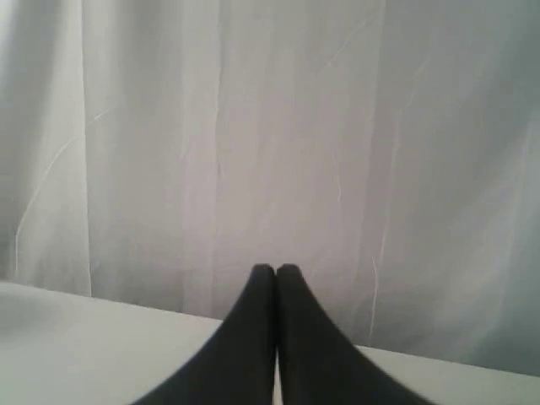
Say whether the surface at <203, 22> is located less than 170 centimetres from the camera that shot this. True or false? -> True.
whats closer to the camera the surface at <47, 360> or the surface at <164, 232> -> The surface at <47, 360>.
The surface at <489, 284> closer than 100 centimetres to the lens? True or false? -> True.
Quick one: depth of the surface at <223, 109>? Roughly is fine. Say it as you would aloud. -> Seventy-four centimetres.
